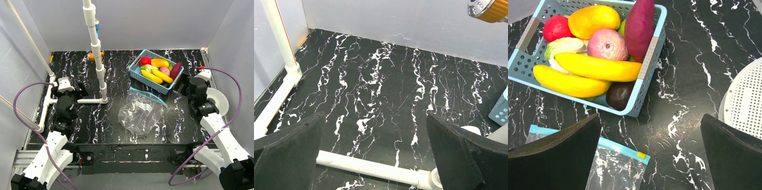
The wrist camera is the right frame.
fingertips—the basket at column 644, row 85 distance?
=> 16.0 centimeters from the fingertips.
